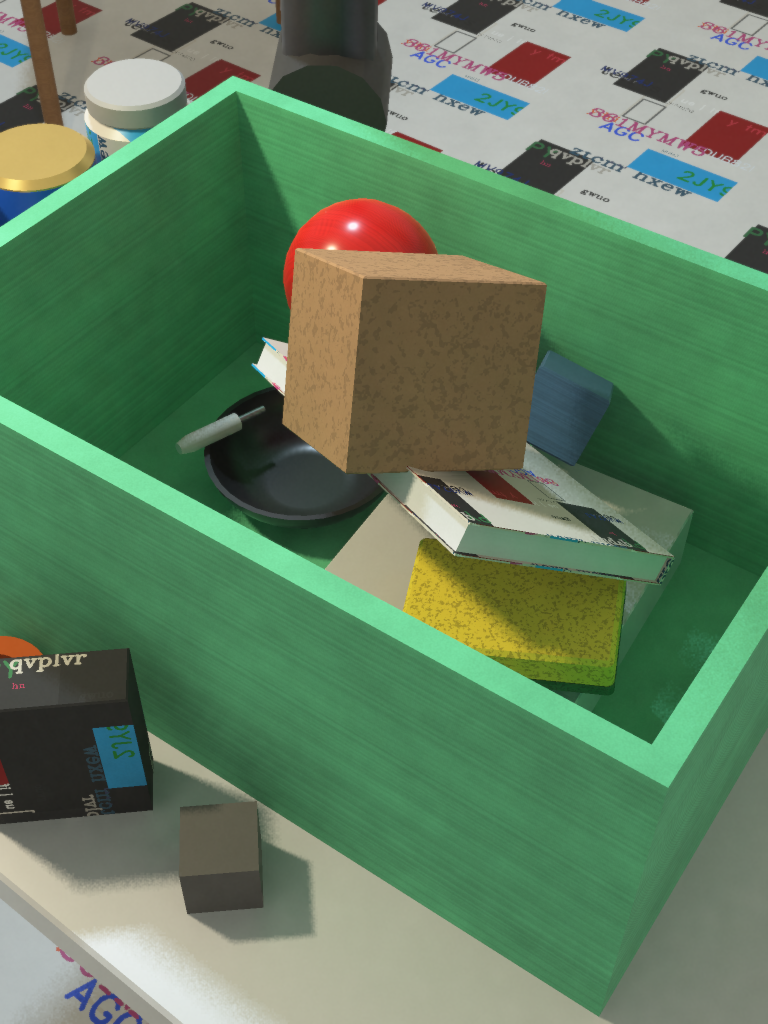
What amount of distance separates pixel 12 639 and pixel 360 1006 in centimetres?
23.9

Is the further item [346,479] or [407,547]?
[346,479]

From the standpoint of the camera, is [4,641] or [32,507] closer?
[32,507]

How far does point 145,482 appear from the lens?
1.618 feet

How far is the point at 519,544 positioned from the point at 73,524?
0.178 metres

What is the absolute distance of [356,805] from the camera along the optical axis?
0.539 metres

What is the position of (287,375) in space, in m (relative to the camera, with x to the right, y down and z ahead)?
(-0.041, -0.058, 0.567)

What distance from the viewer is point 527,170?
2.055 m

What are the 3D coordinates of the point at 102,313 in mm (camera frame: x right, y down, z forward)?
(-143, -101, 674)

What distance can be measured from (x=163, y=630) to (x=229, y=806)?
80mm

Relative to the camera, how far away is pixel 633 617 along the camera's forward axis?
62.5cm

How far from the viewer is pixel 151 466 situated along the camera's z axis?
73.6 centimetres

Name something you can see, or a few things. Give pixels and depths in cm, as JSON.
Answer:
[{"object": "plug", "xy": [215, 431], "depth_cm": 70.1}, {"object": "sponge", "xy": [523, 616], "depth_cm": 57.1}]

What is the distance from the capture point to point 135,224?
666mm

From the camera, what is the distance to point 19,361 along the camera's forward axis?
2.088 ft

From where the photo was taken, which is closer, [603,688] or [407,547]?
[603,688]

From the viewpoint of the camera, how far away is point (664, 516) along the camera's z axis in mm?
656

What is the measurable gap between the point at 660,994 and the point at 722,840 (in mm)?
79
